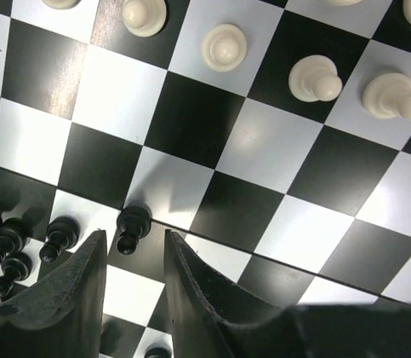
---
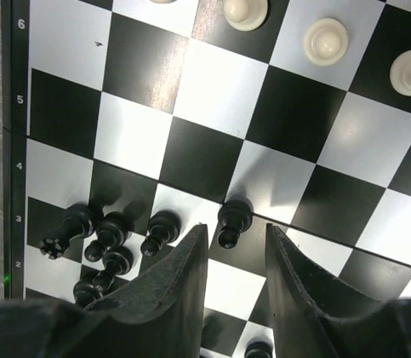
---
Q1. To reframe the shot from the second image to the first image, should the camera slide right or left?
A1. right

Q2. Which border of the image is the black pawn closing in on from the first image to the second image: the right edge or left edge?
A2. right edge

